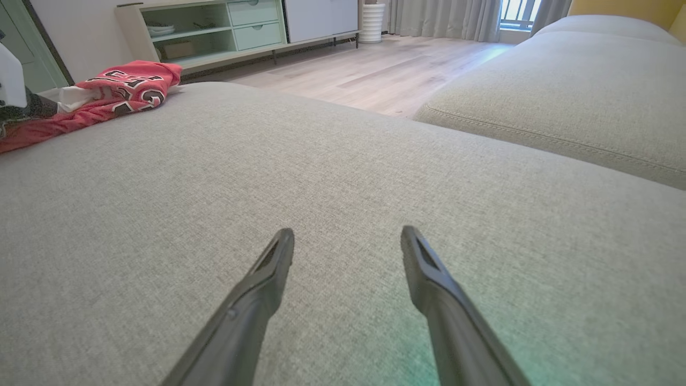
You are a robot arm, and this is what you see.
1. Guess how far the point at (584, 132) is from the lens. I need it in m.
Roughly 0.332 meters.
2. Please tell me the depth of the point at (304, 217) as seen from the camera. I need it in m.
Roughly 0.155 meters.
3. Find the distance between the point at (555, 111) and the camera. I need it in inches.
Roughly 14.3 inches.
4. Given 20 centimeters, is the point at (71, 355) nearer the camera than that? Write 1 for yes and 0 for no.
1
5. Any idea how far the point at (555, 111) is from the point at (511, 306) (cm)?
Roughly 38.8 centimeters.
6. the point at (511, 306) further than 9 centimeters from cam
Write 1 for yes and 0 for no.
1
